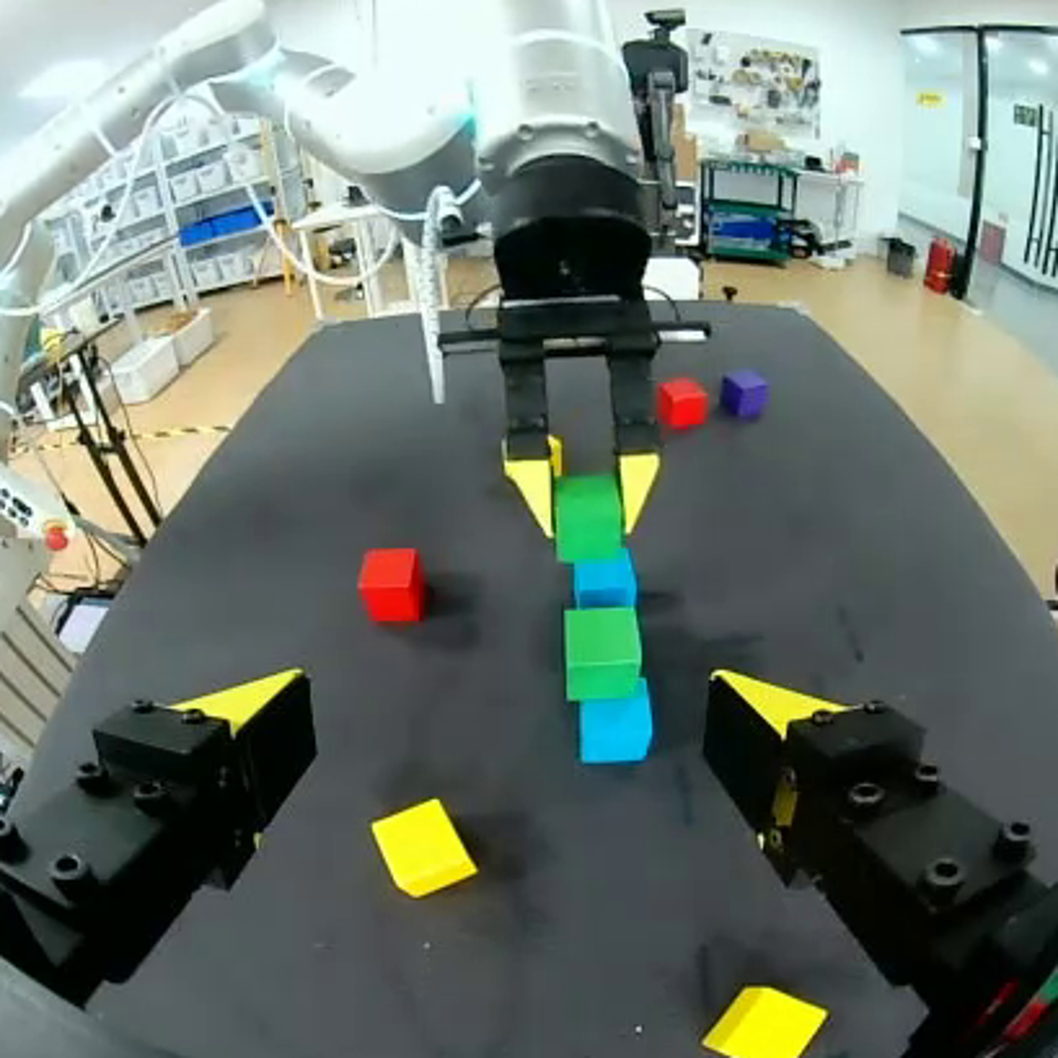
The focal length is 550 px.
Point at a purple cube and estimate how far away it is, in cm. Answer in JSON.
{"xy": [746, 391], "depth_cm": 44.0}
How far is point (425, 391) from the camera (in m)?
0.523
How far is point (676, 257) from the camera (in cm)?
242.5
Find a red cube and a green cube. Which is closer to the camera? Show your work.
Red cube: pixel (394, 583), depth ≈ 28.8 cm
Green cube: pixel (601, 637), depth ≈ 21.8 cm
Comparison: 21.8 < 28.8
Closer: green cube
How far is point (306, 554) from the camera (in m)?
0.353
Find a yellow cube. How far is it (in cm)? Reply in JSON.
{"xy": [422, 849], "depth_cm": 17.2}
